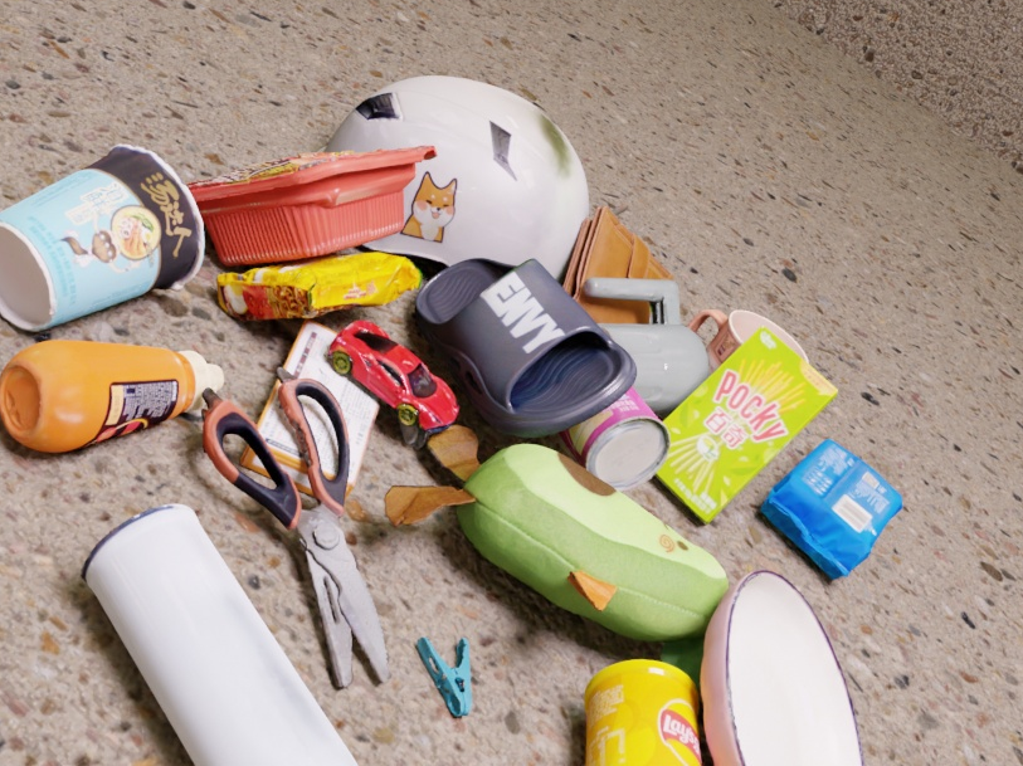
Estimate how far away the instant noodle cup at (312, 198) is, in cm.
92.1
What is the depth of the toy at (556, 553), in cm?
78.5
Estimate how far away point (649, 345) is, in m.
0.973
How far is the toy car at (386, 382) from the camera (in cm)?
84.6
